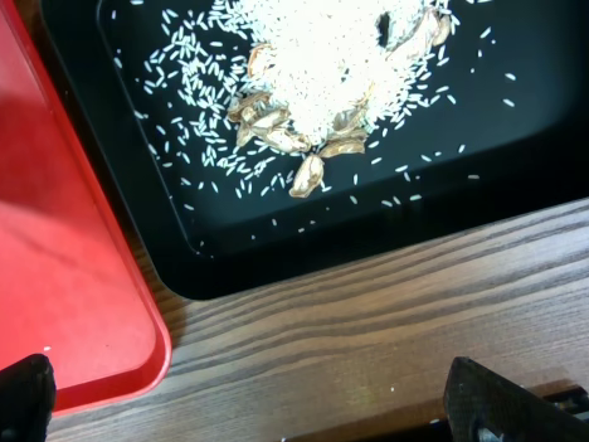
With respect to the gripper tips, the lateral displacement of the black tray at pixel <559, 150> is 17.3 cm right.
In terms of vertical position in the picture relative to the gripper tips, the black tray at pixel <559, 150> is further up.
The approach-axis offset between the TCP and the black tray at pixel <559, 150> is 15.3 cm.
